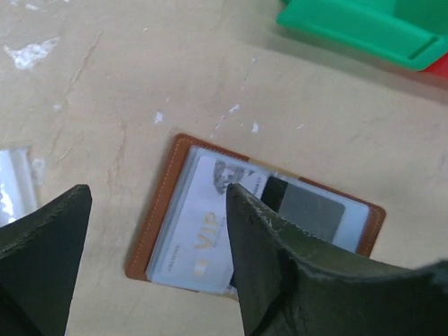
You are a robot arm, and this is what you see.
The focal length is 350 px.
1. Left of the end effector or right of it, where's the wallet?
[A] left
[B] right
B
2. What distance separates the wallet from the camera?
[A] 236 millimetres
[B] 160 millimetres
A
